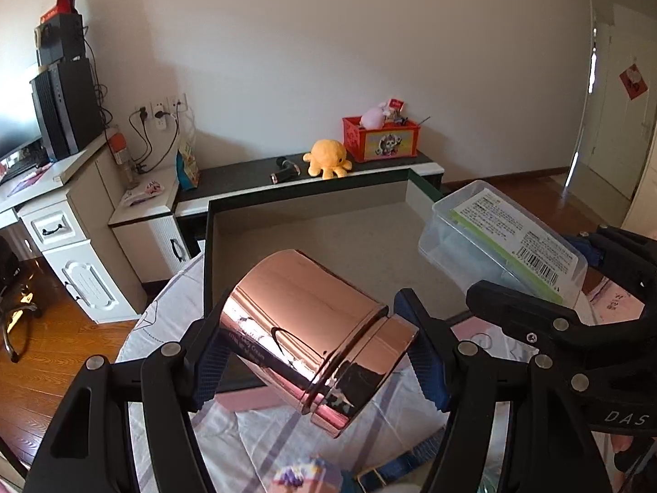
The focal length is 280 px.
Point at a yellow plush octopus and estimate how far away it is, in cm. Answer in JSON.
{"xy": [328, 157], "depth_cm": 112.0}
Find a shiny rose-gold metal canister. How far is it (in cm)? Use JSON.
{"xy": [310, 330], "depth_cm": 7.7}
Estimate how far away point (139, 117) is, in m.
1.038
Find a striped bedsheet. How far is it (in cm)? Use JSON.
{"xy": [250, 435], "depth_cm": 17.1}
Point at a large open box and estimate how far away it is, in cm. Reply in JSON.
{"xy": [305, 235], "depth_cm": 36.6}
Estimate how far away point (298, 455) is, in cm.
15.7
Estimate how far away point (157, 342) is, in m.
0.234
